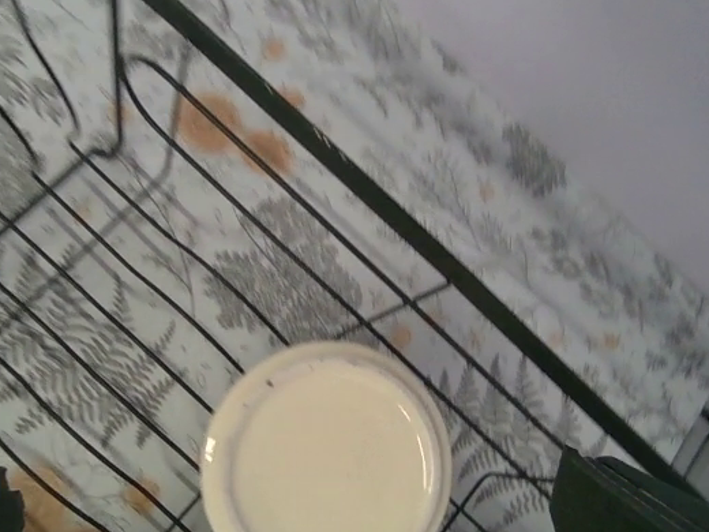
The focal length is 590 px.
Does the point at (233, 274) lie farther from the camera than the point at (21, 464)?
(a) Yes
(b) No
a
Camera distance of the point at (529, 394)?
(a) 0.386 m
(b) 0.179 m
(c) 0.837 m
a
Depth of the point at (11, 143) from the viewer?
(a) 0.186 m
(b) 0.545 m
(c) 0.108 m
(d) 0.318 m
d
